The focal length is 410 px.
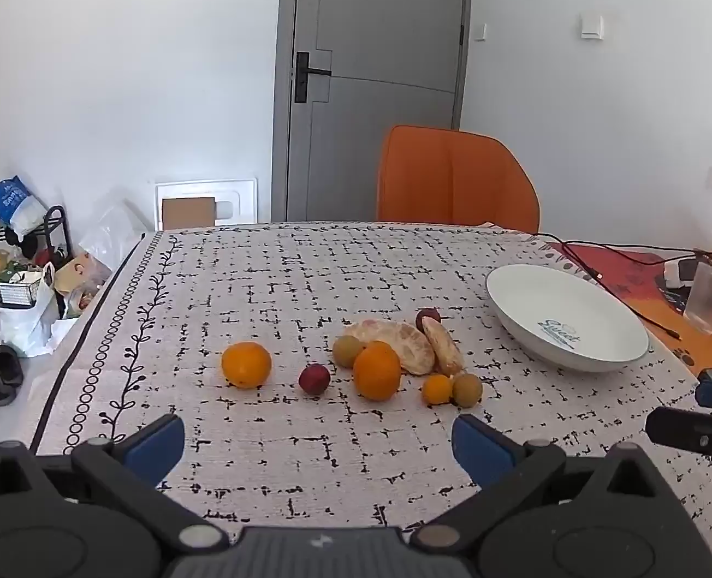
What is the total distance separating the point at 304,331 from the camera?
37.7cm

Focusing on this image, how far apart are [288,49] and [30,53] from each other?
1190mm

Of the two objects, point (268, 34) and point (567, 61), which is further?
point (268, 34)

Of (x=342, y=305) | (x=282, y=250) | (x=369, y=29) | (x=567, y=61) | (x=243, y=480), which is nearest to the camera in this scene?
(x=243, y=480)

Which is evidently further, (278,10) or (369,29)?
(369,29)

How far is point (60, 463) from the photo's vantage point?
2.76 inches

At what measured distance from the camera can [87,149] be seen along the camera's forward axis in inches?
56.99

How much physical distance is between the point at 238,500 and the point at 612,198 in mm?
1250

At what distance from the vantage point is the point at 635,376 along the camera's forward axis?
366 millimetres

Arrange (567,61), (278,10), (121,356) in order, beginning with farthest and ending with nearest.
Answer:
1. (278,10)
2. (567,61)
3. (121,356)

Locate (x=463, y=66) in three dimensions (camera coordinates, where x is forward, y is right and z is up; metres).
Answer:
(1.710, 0.533, 1.077)

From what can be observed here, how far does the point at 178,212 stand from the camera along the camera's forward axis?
1655mm

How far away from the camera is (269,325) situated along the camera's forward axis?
37.4 cm

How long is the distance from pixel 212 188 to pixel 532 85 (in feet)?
4.593

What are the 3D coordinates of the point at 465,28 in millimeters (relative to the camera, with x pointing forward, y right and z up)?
(1617, 549, 1262)

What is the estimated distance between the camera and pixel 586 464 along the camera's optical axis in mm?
80

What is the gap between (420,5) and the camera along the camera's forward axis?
5.044 feet

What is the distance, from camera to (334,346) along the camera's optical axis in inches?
13.36

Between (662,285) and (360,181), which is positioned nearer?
(662,285)

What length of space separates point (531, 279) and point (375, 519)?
14.69 inches

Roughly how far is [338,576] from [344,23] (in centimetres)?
189.6

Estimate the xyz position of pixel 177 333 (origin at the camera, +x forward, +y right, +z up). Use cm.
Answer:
(34.5, -16.3, -3.9)

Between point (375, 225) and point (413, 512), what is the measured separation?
0.517 metres
